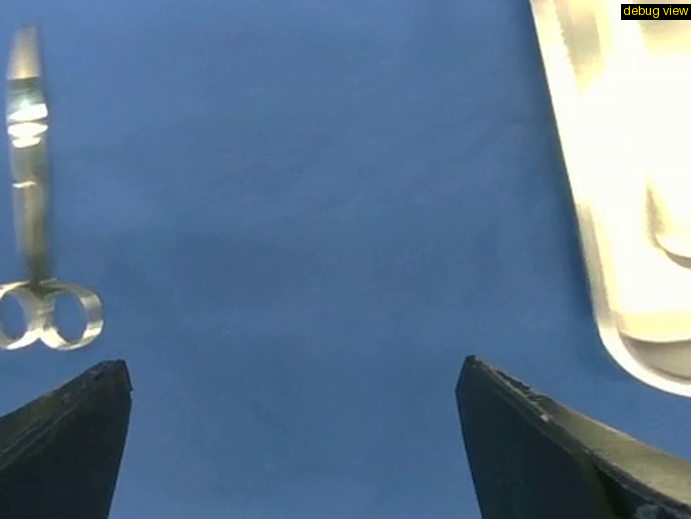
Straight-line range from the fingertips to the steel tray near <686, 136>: 176mm.
